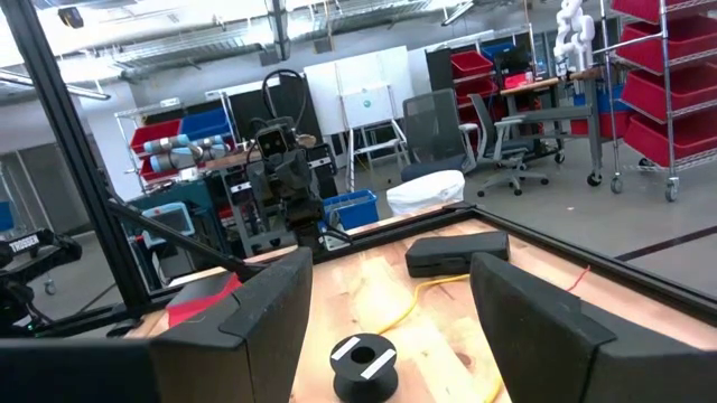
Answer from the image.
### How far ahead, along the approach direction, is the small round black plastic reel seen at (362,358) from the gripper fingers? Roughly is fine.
0.20m

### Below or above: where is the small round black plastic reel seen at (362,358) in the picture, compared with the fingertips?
below

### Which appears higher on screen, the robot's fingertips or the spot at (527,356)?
the robot's fingertips

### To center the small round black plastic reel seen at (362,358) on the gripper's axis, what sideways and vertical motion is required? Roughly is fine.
left: 0.01m, down: 0.23m

